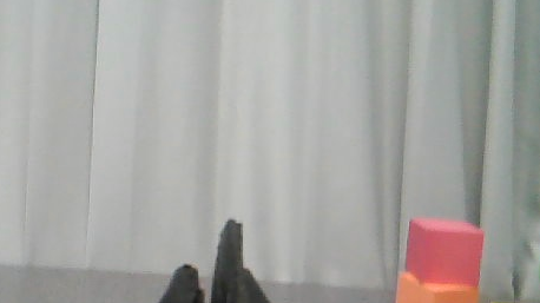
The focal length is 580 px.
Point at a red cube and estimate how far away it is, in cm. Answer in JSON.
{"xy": [445, 249], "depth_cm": 61.9}
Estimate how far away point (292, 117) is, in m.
0.797
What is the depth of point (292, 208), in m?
0.807
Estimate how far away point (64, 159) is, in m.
0.815
